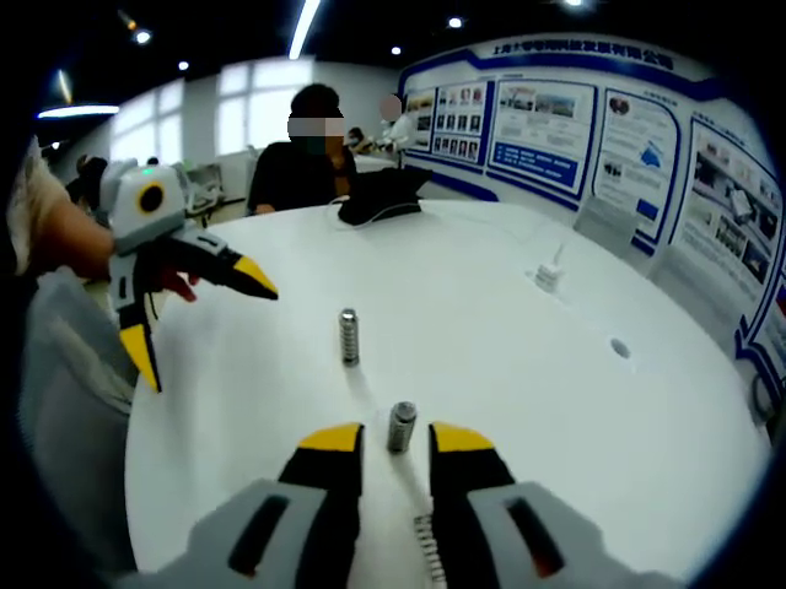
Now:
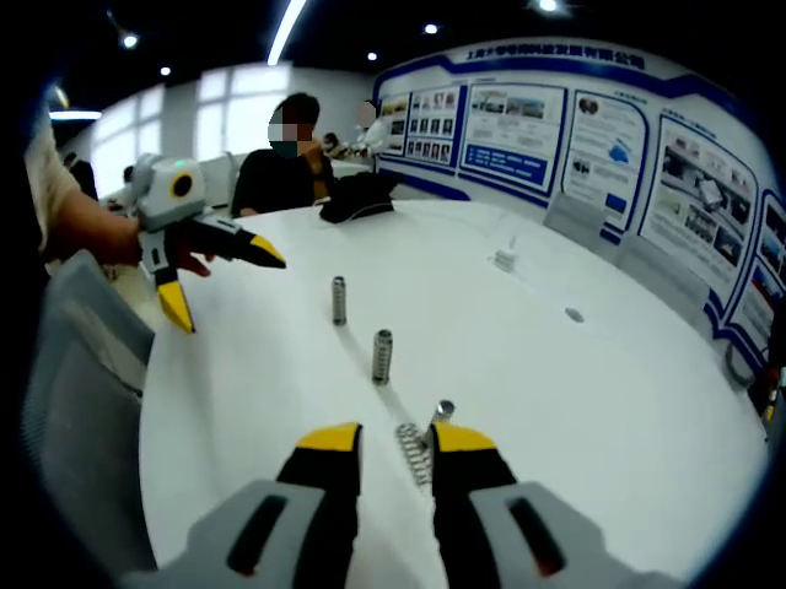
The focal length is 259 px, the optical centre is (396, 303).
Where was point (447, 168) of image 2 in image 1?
[475, 166]
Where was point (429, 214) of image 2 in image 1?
[459, 216]
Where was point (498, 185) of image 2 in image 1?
[527, 186]
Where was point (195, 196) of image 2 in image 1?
[170, 210]
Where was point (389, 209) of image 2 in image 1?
[416, 210]
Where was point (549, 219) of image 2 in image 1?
[579, 223]
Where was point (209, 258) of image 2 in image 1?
[193, 281]
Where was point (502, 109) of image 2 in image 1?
[531, 107]
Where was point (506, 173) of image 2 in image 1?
[536, 173]
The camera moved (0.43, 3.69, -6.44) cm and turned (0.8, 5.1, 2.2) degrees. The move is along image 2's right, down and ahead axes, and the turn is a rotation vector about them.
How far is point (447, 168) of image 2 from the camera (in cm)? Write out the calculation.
Match in image 1: (475, 166)
Lens distortion: too large to triangulate
Estimated depth: about 272.3 cm
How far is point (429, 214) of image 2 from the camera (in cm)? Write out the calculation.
Match in image 1: (459, 216)
Lens distortion: small
Without the rotation = (459, 216) rotated by (-0.8, -5.1, -2.2) degrees = (432, 220)
Shift in y = 220 - 214 = 6 px, too small to triangulate
Estimated depth: about 74.4 cm
